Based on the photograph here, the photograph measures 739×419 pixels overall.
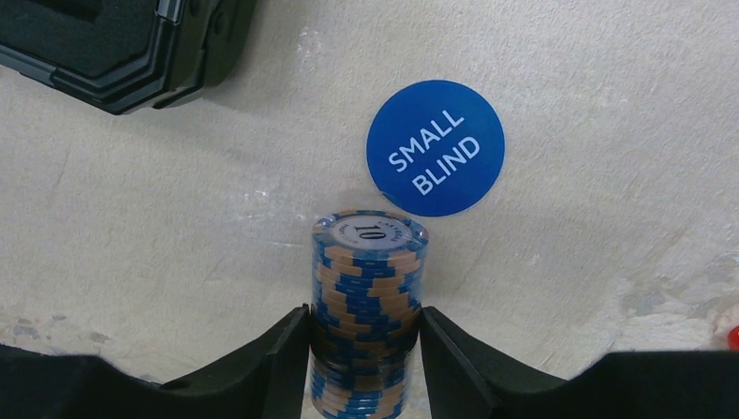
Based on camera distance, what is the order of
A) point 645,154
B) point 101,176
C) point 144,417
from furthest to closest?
point 101,176
point 645,154
point 144,417

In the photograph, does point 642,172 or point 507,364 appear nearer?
point 507,364

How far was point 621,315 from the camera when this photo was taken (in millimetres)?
163

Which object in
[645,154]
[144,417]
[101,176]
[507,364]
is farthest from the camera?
[101,176]

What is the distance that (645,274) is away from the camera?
0.156 metres

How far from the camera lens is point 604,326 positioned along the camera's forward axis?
6.49 inches

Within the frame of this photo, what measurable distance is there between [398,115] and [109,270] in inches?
5.62

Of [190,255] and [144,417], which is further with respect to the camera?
[190,255]

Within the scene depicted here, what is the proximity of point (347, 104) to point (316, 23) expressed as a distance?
29 mm

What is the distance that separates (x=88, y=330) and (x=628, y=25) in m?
0.253

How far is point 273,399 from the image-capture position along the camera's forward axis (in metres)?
0.082

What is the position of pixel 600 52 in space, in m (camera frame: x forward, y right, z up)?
(0.134, 0.077, 0.052)

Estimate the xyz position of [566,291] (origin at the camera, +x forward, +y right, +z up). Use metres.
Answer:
(0.161, 0.079, -0.033)

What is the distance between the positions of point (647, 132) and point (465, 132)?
0.063 m

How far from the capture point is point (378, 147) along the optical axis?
14.9 centimetres

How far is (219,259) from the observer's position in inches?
6.74

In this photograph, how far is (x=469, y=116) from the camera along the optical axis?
0.464ft

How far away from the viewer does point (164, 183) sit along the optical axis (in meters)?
0.163

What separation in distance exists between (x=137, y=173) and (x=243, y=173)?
44 millimetres

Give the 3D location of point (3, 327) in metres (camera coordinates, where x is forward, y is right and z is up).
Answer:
(0.194, -0.176, -0.057)

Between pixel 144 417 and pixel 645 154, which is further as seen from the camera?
pixel 645 154

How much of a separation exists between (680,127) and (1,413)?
179 mm

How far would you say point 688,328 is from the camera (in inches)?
6.37
